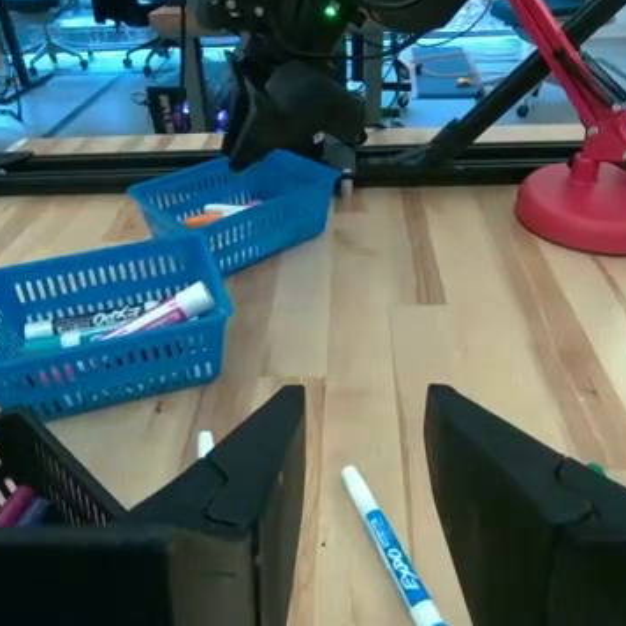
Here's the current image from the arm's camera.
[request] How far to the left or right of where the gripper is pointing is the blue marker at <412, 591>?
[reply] Just about 30mm to the right.
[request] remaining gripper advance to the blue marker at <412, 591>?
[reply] Looks like 90mm.
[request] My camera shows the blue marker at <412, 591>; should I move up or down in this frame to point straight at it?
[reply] Down.
